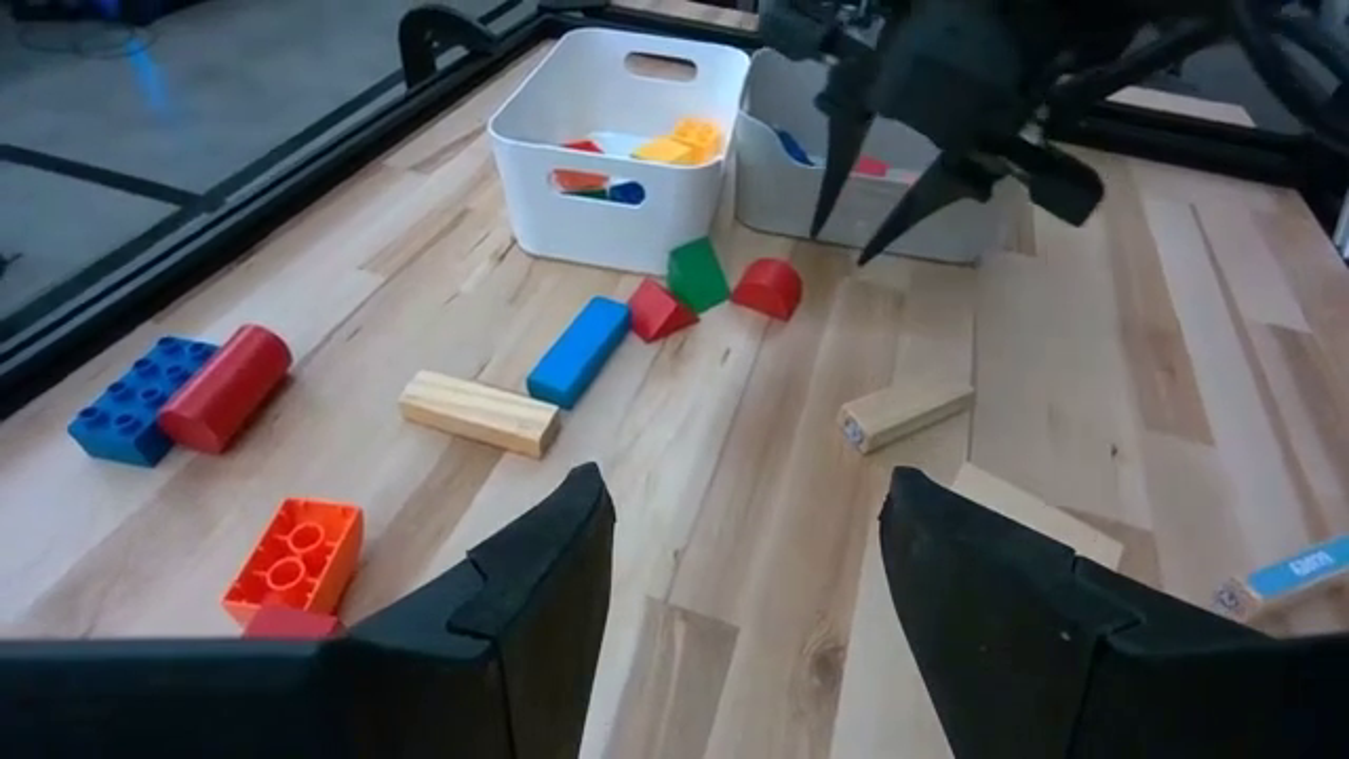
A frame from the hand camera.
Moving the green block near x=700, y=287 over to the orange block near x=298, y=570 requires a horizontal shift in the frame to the left.
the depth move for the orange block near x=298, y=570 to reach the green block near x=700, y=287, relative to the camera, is farther
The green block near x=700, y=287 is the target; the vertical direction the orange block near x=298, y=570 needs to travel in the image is up.
